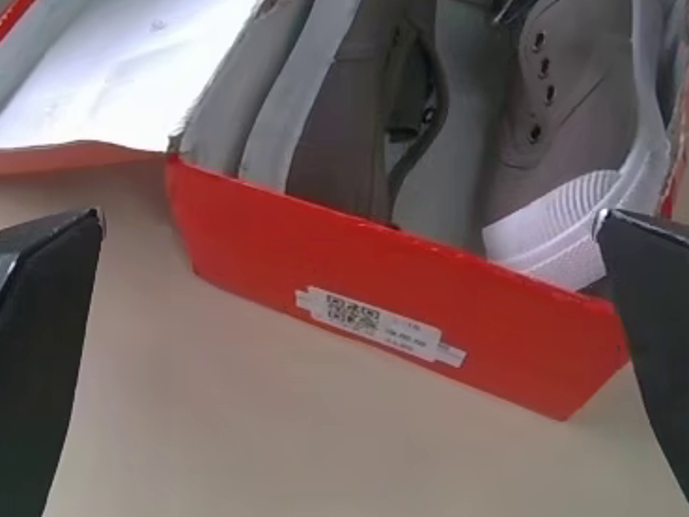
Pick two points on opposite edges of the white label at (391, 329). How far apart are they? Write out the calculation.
Actual size ≈ 6.1 cm
Opposite edges: (297, 295), (463, 356)
Size in the image = √((463 - 297)² + (356 - 295)²) = 177 px
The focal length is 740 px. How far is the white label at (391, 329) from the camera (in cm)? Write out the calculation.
Distance from the camera = focal length · actual size / size in the image = 740 · 6.1 / 177 = 25.5 cm
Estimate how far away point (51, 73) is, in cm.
29.8
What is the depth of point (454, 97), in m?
0.324
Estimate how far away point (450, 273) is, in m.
0.208
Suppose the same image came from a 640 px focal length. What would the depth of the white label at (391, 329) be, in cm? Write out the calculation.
Distance from the camera = focal length · actual size / size in the image = 640 · 6.1 / 177 = 22.1 cm
